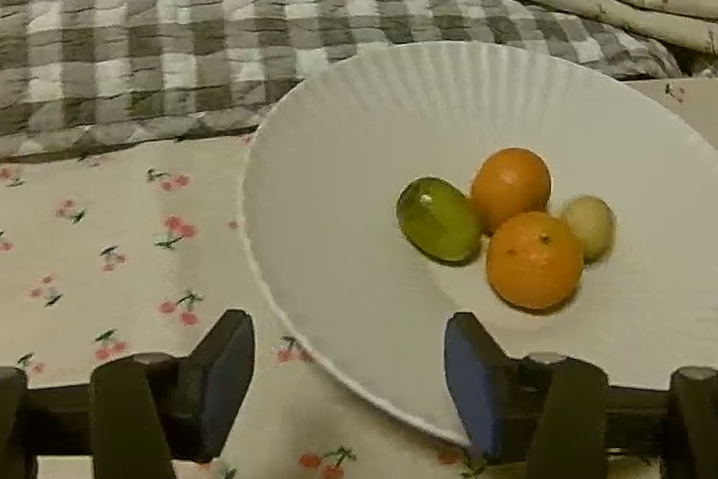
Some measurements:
The true width of the green oval fruit at pixel [434, 215] is 1.5 inches.
The camera's distance to the yellowish round fruit at pixel [590, 220] comes out to 10.4 inches.
A string stretched from the yellowish round fruit at pixel [590, 220] to the green oval fruit at pixel [434, 215] would measure 2.5 inches.
